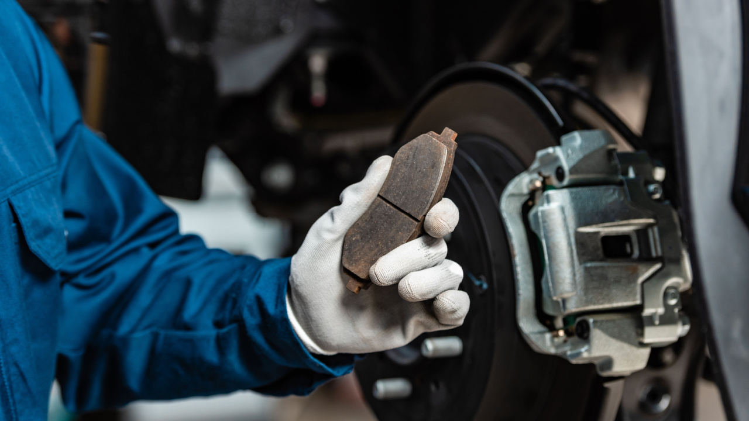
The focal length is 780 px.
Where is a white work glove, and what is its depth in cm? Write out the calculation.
Location: (382, 299)
Endpoints: (289, 312), (446, 254)
Size in pixels = √((446 - 289)² + (312 - 254)²) = 167 px
Physical size ≈ 13.6 cm
Distance from the camera = focal length · physical size / size in pixels = 780 · 13.6 / 167 = 63.5 cm
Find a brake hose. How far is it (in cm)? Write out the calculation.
Location: (594, 106)
Endpoints: (547, 77), (644, 146)
Size in pixels = √((644 - 547)² + (146 - 77)²) = 119 px
Physical size ≈ 11.9 cm
Distance from the camera = focal length · physical size / size in pixels = 780 · 11.9 / 119 = 78.0 cm
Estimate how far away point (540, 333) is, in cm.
65.0
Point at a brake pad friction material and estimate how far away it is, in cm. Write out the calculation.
Location: (399, 204)
Endpoints: (347, 286), (450, 130)
Size in pixels = √((450 - 347)² + (286 - 130)²) = 187 px
Physical size ≈ 14.0 cm
Distance from the camera = focal length · physical size / size in pixels = 780 · 14.0 / 187 = 58.4 cm
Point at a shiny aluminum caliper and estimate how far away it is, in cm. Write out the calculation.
Location: (594, 254)
Endpoints: (570, 135), (622, 373)
Size in pixels = √((622 - 570)² + (373 - 135)²) = 244 px
Physical size ≈ 19.9 cm
Distance from the camera = focal length · physical size / size in pixels = 780 · 19.9 / 244 = 63.6 cm
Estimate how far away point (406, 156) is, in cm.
58.1
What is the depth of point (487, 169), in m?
0.728
